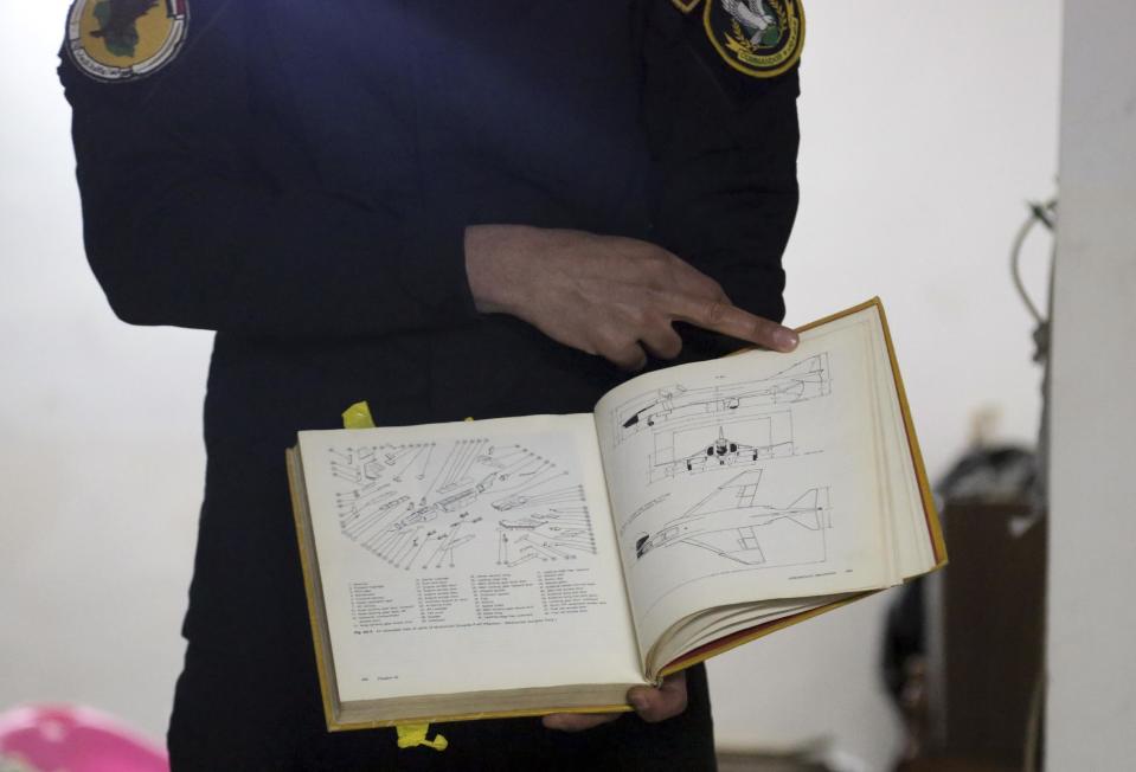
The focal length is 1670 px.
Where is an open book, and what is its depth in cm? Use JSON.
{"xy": [610, 532], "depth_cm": 94.7}
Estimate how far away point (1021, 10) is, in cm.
119.2
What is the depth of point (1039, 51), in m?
1.20
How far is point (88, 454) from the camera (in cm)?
111.0
